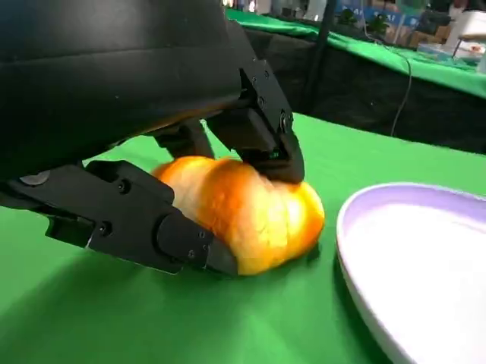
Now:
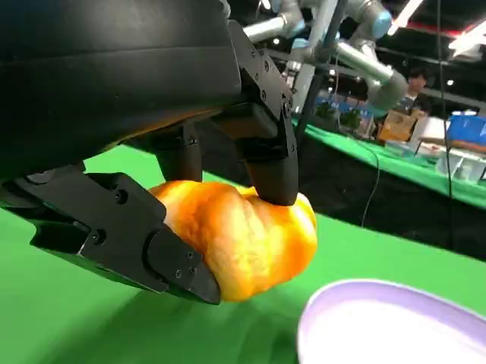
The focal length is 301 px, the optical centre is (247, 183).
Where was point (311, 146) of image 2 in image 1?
[334, 57]
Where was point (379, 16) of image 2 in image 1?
out of view
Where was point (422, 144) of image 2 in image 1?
[461, 44]
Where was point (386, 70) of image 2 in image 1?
out of view
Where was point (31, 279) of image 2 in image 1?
hidden
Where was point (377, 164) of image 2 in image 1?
[409, 70]
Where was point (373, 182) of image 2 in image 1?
[404, 92]
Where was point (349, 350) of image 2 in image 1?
[386, 251]
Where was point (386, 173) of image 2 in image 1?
[419, 80]
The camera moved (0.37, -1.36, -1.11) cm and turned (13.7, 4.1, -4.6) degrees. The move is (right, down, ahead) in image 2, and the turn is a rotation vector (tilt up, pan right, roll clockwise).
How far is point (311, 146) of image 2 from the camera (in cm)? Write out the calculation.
Same point in image 1: (334, 57)
Lens distortion: small
Corrected for the turn = (334, 57) rotated by (-13.7, -4.1, 4.6) degrees = (313, 142)
Disparity in y = 142 - 146 = -4 px, too small to triangulate
Estimated depth ≈ 80.5 cm
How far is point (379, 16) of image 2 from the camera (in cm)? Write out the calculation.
Same point in image 1: out of view, so can't triangulate
Estimated depth ≈ 148.3 cm
